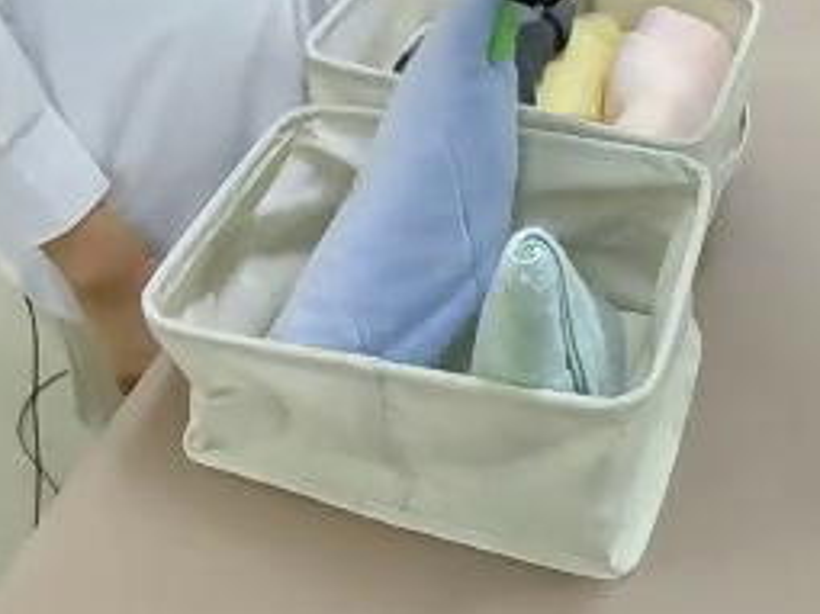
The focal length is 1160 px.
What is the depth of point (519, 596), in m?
0.623
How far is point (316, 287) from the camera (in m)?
0.630
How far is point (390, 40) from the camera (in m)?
0.873
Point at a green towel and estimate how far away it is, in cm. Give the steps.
Pixel: (551, 335)
Endpoints: (545, 387), (568, 254)
Size in the image = √((568 − 545)² + (387 − 254)²) = 135 px
Physical size ≈ 6.5 cm
Depth = focal length × physical size / size in the image = 1160 × 6.5 / 135 = 55.9 cm
